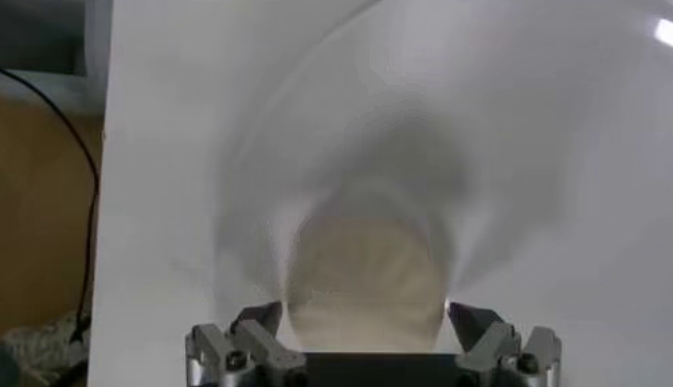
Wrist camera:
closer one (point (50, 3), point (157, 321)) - Point (157, 321).
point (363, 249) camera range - 238 millimetres.
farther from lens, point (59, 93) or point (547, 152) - Point (59, 93).
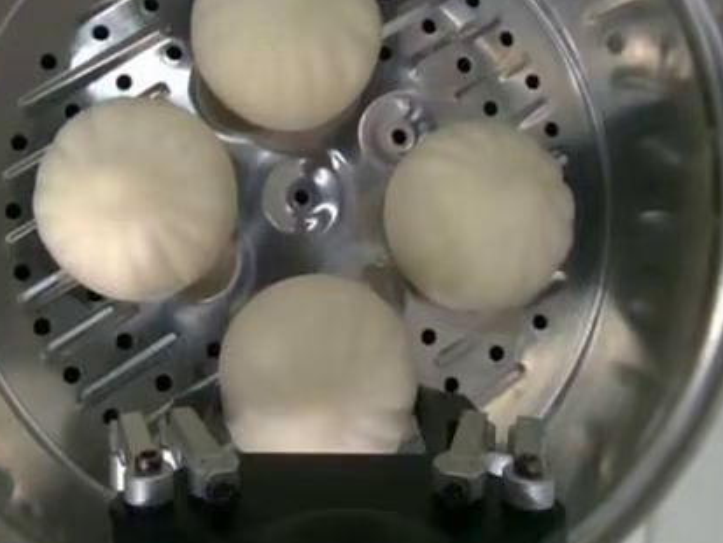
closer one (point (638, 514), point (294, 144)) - Point (638, 514).
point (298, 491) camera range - 148 millimetres.
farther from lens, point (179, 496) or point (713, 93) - Point (713, 93).
